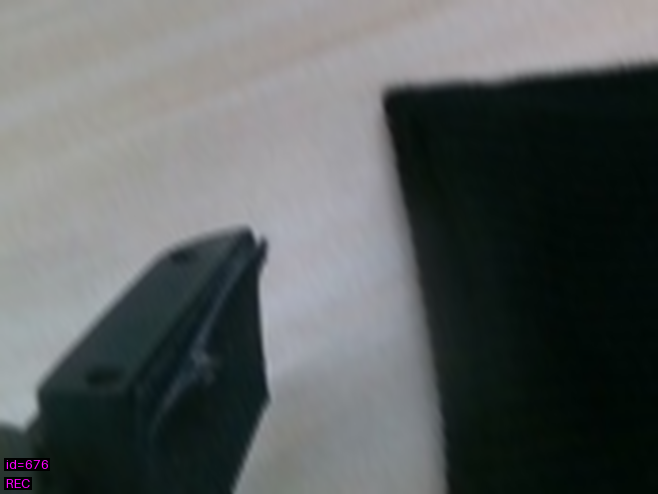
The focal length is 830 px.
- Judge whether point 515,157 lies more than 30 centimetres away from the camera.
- no
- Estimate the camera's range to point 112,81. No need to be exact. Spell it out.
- fifteen centimetres
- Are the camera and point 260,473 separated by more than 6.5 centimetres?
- yes
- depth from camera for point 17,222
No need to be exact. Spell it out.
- fourteen centimetres
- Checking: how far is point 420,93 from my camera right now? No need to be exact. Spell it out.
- fifteen centimetres
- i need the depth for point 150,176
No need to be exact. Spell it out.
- fifteen centimetres
